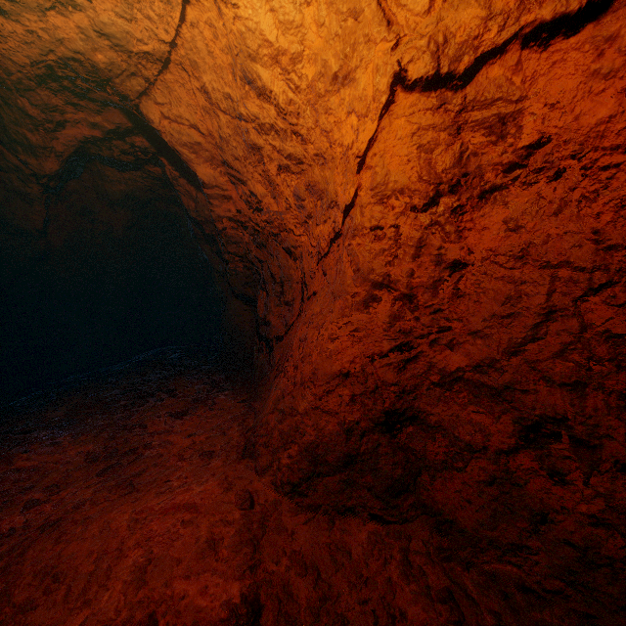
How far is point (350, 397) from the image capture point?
2014 mm

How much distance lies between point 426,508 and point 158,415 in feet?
9.31

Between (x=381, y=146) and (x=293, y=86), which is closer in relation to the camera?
(x=381, y=146)

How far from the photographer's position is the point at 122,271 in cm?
581

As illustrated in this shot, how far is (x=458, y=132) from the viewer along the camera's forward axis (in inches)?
71.5

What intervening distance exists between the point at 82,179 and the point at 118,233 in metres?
0.94

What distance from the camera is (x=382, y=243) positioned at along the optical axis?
2100mm

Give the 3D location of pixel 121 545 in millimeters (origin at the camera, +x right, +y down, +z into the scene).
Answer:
(-1040, 1263, 1702)

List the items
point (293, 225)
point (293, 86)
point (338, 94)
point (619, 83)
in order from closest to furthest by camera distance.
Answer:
point (619, 83)
point (338, 94)
point (293, 86)
point (293, 225)

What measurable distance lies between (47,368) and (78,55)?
4.61 metres

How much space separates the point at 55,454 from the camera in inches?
111

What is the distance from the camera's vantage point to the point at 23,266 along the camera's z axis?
16.7 feet

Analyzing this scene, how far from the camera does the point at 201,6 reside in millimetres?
2994

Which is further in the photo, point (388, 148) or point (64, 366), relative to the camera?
point (64, 366)

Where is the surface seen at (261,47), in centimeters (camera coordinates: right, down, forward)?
(-45, -231, 273)

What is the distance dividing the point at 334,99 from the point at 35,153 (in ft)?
14.3

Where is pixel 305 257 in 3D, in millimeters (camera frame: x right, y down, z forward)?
(-81, -612, 3467)

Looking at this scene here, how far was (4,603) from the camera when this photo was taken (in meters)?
1.47

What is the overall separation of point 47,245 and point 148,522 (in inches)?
200

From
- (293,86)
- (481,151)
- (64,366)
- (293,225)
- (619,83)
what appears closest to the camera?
(619,83)

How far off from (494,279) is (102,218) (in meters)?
6.14

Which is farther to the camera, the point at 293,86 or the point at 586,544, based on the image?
the point at 293,86

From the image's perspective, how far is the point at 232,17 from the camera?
106 inches
